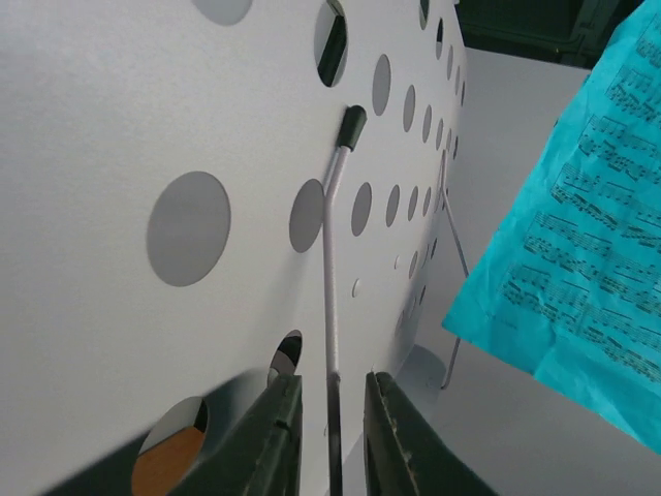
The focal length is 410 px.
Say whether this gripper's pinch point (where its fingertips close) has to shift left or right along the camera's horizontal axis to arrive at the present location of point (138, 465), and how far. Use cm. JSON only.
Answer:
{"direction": "left", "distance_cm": 3.1}

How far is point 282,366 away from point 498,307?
0.695ft

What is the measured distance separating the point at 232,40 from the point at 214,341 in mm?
51

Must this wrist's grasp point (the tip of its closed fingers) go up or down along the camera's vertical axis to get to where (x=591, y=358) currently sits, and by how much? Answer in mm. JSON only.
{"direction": "down", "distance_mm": 33}

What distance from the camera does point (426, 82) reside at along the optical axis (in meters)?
0.19

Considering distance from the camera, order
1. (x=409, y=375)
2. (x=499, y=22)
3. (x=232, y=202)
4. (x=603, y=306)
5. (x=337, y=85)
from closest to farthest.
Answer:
(x=232, y=202)
(x=337, y=85)
(x=603, y=306)
(x=409, y=375)
(x=499, y=22)

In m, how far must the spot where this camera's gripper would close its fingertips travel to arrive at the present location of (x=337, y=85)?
0.07

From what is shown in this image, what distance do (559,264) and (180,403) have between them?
262mm

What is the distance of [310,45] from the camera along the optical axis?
8.3 centimetres

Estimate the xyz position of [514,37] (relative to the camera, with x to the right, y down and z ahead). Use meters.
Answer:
(1.337, -1.505, 2.847)

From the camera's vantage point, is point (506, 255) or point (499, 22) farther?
point (499, 22)

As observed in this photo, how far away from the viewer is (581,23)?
279.8 cm

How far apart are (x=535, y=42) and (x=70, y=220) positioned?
3.52 meters

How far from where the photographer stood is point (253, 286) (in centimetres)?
8.4

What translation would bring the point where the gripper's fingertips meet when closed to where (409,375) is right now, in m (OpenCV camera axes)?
(0.067, 0.071, 0.242)

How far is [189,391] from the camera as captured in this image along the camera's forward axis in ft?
0.23

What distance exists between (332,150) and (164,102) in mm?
58

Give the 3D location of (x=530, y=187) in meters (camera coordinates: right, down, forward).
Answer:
(0.140, -0.042, 0.276)

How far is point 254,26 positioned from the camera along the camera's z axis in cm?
6.6

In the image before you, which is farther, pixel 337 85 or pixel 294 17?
pixel 337 85

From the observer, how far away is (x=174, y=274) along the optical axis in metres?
0.06

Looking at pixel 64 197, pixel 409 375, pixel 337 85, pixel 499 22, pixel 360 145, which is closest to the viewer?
pixel 64 197

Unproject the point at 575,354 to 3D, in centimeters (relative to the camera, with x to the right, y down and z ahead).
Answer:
(15.6, 6.6, 25.1)

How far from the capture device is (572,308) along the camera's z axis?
0.841 feet

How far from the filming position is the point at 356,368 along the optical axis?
0.603ft

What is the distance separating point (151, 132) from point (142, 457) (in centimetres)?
4.9

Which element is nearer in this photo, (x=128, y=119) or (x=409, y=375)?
(x=128, y=119)
